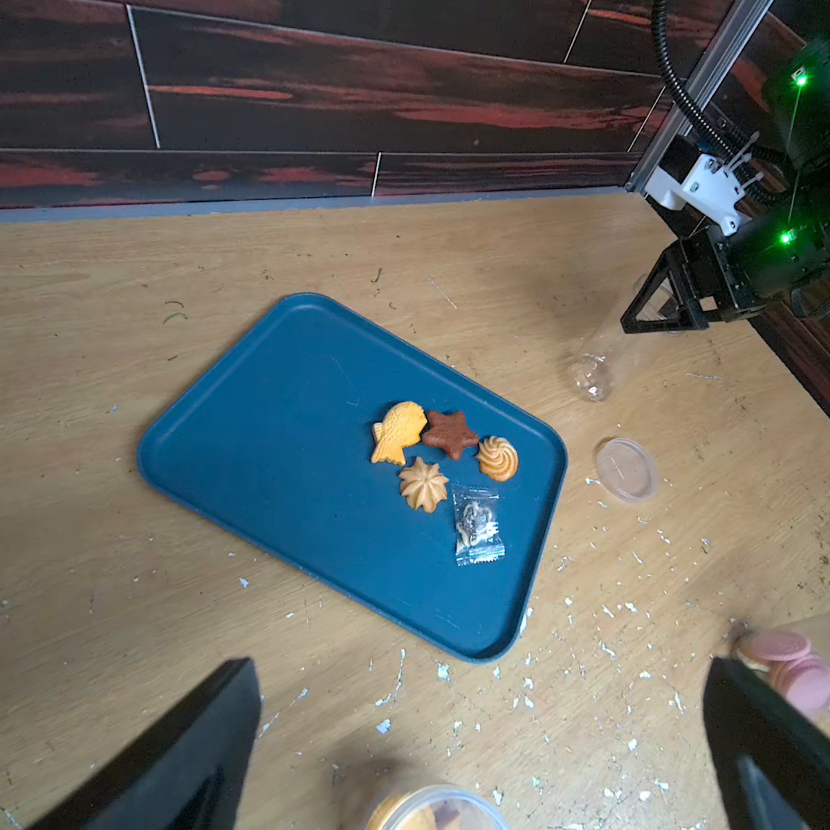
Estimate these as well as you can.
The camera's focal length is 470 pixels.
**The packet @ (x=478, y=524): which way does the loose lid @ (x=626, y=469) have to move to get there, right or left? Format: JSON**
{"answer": "left"}

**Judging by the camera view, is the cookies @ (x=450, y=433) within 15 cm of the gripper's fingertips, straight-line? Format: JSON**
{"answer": false}

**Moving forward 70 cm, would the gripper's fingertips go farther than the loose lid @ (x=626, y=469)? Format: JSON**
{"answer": true}

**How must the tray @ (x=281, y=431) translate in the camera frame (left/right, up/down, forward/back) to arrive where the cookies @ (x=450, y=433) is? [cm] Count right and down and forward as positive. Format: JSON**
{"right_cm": 13.8, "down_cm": 0.2, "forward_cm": 3.3}

